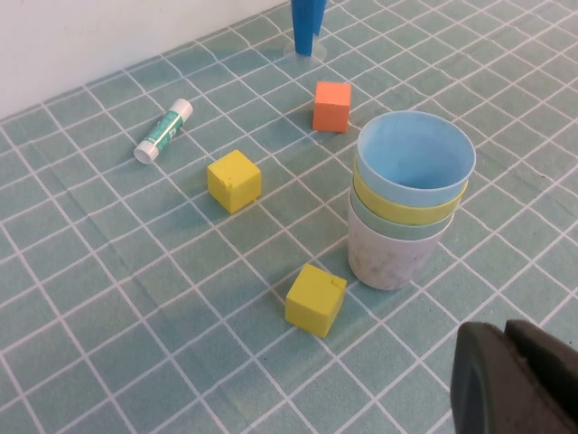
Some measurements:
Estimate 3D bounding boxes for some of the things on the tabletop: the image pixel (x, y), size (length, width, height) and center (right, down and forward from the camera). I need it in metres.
- yellow cube: [313, 302]; [0.038, 0.037, 0.037]; [0.021, 0.068, 0.420] m
- yellow cube: [233, 179]; [0.039, 0.035, 0.038]; [-0.050, -0.027, 0.494] m
- green and white tube: [181, 110]; [0.084, 0.020, 0.019]; [-0.122, -0.083, 0.549] m

